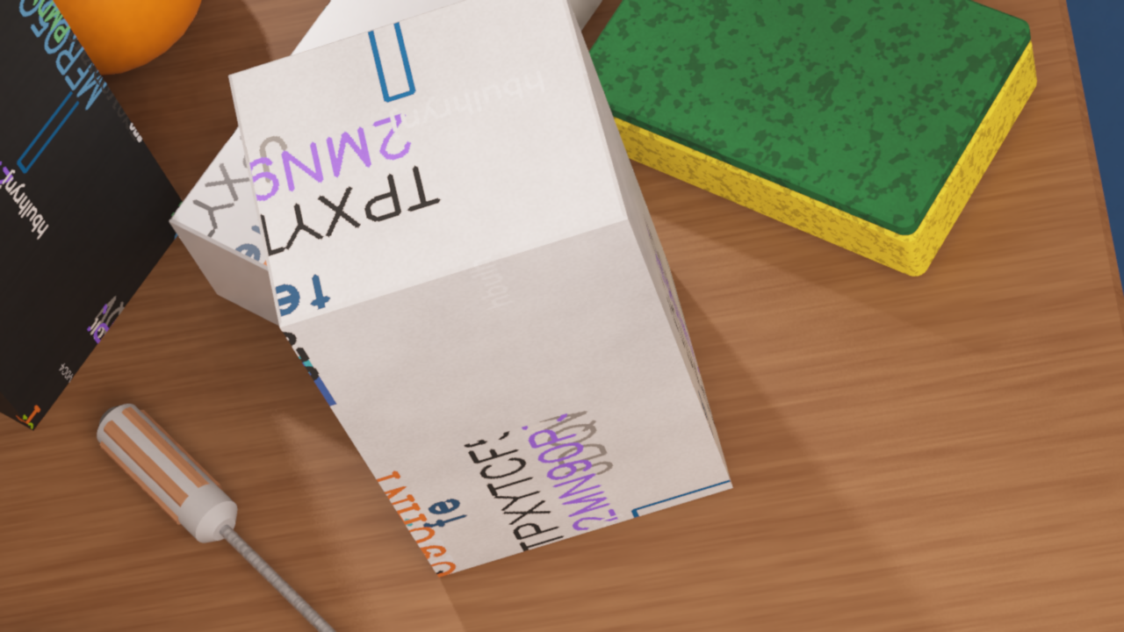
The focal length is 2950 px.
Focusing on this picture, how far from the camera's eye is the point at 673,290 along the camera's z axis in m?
0.717

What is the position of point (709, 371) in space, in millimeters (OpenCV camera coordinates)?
(36, 14, 718)

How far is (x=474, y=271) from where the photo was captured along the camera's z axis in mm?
594

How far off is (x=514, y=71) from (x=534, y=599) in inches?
5.79

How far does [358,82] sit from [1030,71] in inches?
7.52

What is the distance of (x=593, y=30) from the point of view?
0.773 m

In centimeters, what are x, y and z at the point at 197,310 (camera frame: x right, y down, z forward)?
(-9.4, -0.1, 75.9)

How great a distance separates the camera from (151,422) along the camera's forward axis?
735mm

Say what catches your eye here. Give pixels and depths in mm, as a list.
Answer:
- box [478,277]: 596 mm
- screwdriver [184,491]: 719 mm

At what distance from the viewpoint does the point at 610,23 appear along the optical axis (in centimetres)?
74.0

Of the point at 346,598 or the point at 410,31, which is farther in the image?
the point at 346,598

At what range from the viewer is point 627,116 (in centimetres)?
72.8

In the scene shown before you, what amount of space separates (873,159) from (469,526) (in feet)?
0.428

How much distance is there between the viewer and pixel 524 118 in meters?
0.606

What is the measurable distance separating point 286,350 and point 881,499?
158 mm

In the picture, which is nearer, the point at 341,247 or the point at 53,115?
the point at 341,247

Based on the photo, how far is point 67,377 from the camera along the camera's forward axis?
0.754 m

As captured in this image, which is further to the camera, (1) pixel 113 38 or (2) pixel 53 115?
(1) pixel 113 38
